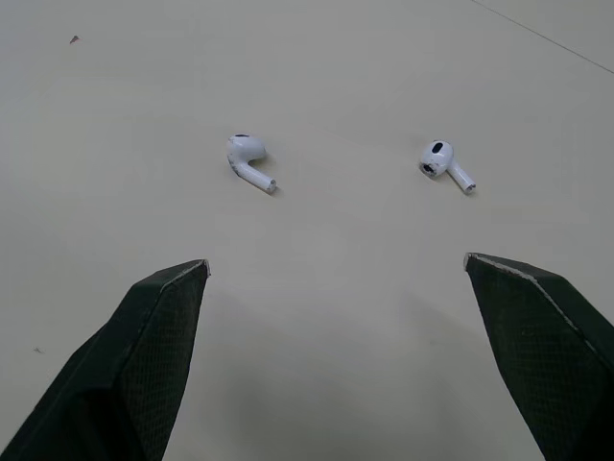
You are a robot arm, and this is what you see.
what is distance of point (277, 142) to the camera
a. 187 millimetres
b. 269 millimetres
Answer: a
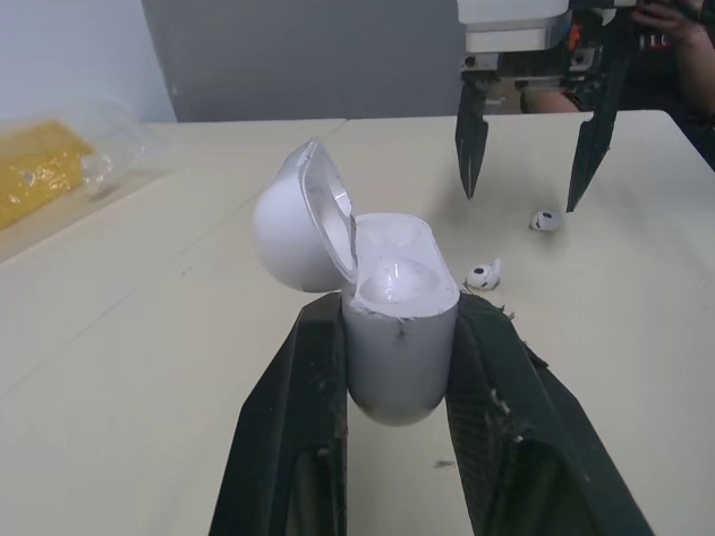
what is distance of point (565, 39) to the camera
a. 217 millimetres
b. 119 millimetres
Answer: a
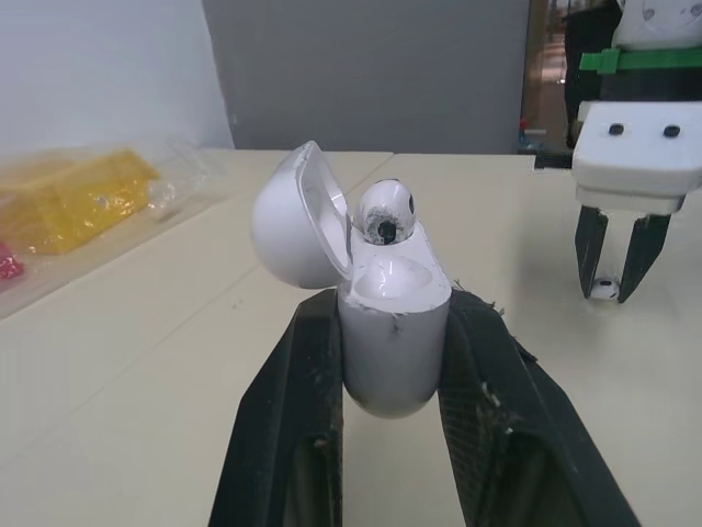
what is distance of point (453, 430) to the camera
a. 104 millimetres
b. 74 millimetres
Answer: b
